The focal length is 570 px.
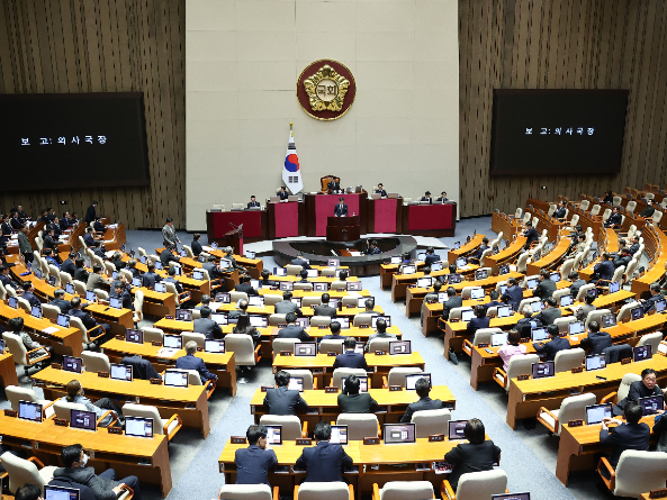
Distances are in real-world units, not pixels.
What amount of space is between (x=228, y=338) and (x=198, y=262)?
616 cm

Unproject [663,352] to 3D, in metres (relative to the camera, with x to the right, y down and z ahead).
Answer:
(4.97, 1.55, 8.67)

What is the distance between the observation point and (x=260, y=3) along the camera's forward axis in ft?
62.5

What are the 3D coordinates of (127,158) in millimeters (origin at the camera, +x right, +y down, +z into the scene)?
(-7226, -3198, 19784)

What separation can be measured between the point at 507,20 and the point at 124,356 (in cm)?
1886

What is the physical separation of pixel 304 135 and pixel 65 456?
1652cm

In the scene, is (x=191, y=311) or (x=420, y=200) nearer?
(x=191, y=311)

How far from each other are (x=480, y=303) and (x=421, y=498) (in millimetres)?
6192

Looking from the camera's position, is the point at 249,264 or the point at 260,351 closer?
the point at 260,351

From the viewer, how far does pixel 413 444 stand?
603 cm

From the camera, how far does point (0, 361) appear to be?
26.3 feet

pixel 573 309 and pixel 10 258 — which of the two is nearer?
pixel 573 309

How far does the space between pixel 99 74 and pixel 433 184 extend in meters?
12.5

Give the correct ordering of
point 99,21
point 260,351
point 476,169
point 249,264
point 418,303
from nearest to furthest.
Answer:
1. point 260,351
2. point 418,303
3. point 249,264
4. point 99,21
5. point 476,169

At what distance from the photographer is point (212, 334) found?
30.5 ft

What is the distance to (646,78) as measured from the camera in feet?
74.4

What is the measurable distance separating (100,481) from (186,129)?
52.7 ft

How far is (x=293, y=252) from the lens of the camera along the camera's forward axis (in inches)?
665

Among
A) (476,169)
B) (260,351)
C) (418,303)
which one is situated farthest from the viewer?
(476,169)

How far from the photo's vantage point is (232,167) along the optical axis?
2023 cm

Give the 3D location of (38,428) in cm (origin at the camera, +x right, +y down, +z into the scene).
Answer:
(-330, 200, 629)

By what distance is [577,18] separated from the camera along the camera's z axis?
21646 millimetres

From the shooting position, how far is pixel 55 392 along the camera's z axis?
762 cm
